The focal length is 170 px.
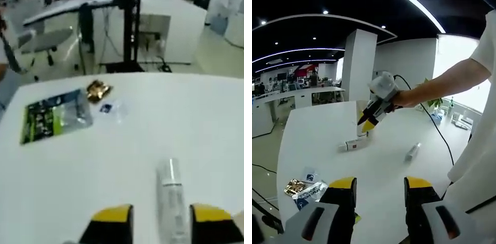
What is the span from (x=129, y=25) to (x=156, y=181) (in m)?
0.60

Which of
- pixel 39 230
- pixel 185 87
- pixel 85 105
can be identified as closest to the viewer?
pixel 39 230

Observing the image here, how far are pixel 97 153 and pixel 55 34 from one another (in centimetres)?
164.6

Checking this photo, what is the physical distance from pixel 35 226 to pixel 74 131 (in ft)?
0.59

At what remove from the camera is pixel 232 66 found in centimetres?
195.0

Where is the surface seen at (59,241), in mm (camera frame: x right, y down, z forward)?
(-101, 160, 177)

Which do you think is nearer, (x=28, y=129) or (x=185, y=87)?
(x=28, y=129)

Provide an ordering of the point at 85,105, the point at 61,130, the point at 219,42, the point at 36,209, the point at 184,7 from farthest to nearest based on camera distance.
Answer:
the point at 219,42, the point at 184,7, the point at 85,105, the point at 61,130, the point at 36,209

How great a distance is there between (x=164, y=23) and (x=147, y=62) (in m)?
0.52

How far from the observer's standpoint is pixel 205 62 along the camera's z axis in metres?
1.99

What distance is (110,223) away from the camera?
0.09 m

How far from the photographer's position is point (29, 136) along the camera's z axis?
0.979 feet

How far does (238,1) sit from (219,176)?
392.0 centimetres

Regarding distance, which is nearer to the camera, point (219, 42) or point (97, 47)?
point (97, 47)

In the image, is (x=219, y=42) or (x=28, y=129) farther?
(x=219, y=42)

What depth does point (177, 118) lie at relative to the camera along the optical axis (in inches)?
12.19

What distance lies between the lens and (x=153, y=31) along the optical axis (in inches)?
77.57

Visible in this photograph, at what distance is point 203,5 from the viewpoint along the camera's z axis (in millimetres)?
3130

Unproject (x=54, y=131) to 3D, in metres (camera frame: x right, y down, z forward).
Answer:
(-0.133, 0.017, 0.303)

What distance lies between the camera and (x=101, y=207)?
8.28 inches

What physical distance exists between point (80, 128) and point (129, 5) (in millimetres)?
494

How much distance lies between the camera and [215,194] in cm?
20.3

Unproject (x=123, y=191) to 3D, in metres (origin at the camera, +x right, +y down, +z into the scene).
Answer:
(0.000, 0.099, 0.223)
